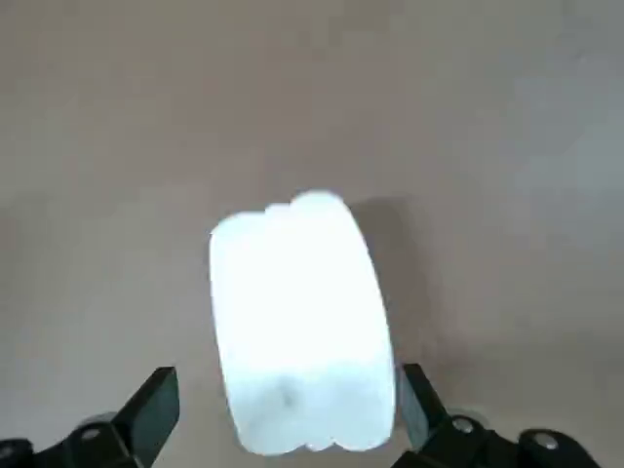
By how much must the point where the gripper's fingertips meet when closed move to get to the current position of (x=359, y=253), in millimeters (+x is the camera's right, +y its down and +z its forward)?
(28, -47, 6)

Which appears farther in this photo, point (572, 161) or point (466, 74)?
point (466, 74)

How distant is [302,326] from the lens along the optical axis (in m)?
0.153

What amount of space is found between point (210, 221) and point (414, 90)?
0.180 m

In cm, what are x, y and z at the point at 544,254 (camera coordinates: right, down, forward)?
(13.1, 1.1, 21.2)

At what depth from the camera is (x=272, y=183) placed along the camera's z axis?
283mm

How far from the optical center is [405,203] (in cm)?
24.4

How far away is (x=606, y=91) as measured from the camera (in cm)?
20.8

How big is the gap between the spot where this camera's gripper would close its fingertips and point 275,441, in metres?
0.034

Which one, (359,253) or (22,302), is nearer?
(359,253)

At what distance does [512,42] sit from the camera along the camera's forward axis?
0.751 ft

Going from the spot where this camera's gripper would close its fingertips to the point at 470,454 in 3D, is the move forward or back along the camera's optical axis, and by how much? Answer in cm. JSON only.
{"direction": "back", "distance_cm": 7.1}

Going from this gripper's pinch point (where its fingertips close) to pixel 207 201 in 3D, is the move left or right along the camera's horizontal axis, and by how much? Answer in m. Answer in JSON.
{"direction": "left", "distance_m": 0.077}

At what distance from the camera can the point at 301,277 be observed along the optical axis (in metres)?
0.157

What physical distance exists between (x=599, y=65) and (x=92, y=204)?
0.400m

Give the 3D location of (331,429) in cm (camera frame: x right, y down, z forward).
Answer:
(0.7, 8.1, 15.8)

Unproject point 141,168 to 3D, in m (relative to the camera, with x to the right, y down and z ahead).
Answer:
(-0.153, -0.060, 0.335)

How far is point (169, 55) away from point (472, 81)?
258 mm

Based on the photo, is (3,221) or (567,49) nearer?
(567,49)

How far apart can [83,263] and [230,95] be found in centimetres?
20.8

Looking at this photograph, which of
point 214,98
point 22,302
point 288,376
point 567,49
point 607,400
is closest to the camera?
point 288,376

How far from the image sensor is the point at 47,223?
372mm

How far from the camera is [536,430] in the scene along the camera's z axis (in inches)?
3.71

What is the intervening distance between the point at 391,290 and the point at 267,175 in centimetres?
12.5

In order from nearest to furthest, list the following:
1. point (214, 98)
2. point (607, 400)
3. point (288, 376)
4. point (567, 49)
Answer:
point (288, 376)
point (607, 400)
point (567, 49)
point (214, 98)

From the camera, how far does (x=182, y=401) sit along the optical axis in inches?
11.51

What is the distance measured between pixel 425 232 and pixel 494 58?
11.5cm
